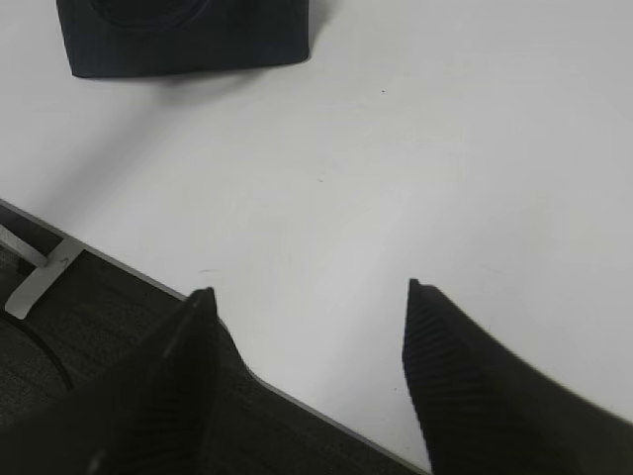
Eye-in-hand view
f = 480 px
Taking depth into account, the metal bracket at (40, 272) and point (524, 347) are 120.6 cm apart.
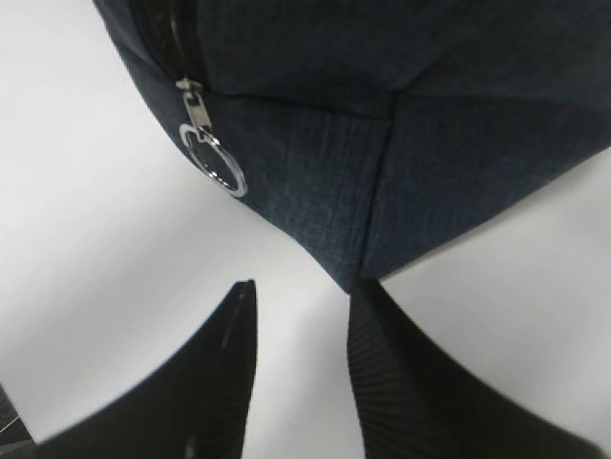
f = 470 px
Taking depth into account, point (10, 73) and the zipper at (177, 38) are 21.5 cm apart.
